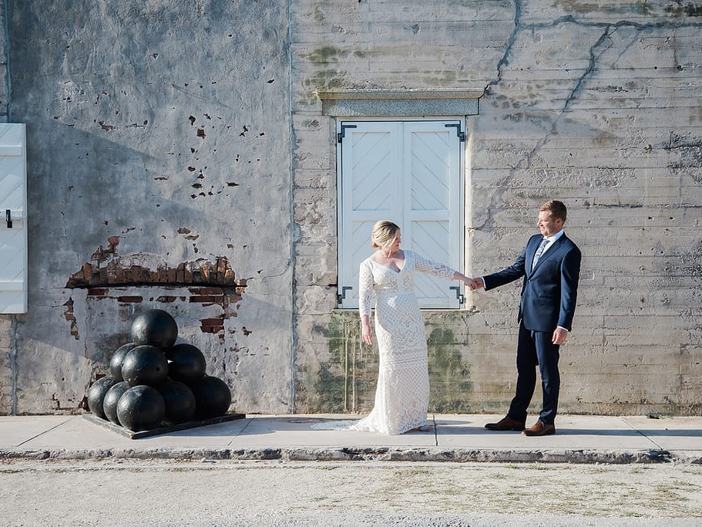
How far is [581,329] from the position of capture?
7.97 metres

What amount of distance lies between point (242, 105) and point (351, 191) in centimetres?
135

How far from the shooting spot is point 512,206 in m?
8.03

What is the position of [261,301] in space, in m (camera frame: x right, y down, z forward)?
(-0.86, 0.36, 8.18)

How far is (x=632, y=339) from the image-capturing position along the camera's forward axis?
7.94m

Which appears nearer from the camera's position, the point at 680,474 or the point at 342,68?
the point at 680,474

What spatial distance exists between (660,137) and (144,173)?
492cm

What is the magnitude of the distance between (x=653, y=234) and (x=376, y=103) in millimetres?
2893

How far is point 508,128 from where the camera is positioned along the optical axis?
802 cm

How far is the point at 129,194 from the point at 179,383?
2.04 m

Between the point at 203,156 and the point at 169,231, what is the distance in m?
0.80

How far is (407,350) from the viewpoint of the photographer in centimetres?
706

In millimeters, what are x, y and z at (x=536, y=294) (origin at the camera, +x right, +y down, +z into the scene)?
(1516, 252, 6914)

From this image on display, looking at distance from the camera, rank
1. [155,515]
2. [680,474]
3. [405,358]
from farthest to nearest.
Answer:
[405,358]
[680,474]
[155,515]

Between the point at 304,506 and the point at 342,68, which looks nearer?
the point at 304,506

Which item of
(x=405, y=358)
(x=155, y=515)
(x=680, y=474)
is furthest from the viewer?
(x=405, y=358)

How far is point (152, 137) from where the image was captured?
821 centimetres

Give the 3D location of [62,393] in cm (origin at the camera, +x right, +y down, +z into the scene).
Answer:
(-279, 126, 820)

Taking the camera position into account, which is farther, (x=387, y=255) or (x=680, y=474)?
(x=387, y=255)

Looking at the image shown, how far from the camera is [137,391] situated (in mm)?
6965

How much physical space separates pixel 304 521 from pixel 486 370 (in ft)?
11.9

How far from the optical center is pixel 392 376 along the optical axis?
7.02 m

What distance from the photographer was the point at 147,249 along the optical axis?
8.21m
